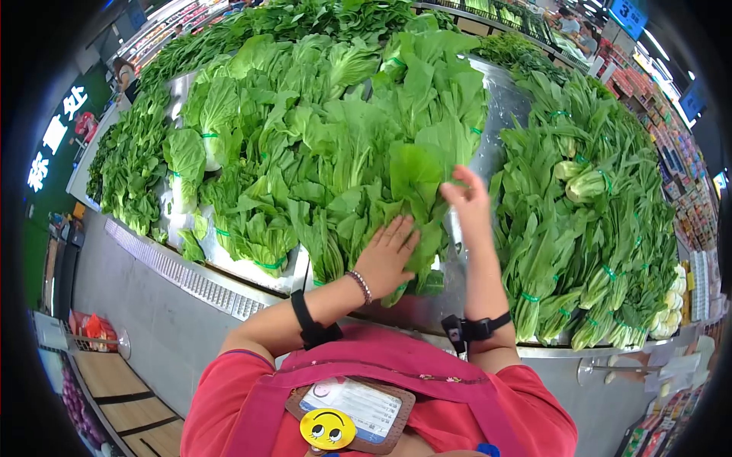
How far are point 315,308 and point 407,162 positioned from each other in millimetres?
270

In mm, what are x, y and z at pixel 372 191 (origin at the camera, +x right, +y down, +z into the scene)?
(-14, -88, 404)

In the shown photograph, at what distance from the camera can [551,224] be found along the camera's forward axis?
1.204 feet

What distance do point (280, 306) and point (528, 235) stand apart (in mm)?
471

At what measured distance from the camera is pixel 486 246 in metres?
0.345

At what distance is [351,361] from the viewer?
8.25 inches

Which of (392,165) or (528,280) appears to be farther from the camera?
(528,280)

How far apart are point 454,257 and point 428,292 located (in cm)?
10.3

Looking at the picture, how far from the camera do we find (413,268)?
1.444 feet

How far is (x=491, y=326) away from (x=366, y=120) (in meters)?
0.419

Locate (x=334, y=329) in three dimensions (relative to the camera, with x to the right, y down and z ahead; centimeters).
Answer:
(-7.8, 14.9, 37.3)

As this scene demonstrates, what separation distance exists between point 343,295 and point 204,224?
542mm

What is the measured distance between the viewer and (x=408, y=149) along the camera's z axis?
0.360 metres

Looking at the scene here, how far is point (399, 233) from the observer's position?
1.344 feet

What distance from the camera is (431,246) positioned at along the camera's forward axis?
438 millimetres

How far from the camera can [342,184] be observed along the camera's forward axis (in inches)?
16.22

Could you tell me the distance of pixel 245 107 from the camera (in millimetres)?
430

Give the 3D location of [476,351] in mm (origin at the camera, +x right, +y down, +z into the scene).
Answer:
(168, 191, 354)

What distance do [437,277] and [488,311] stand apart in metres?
0.189
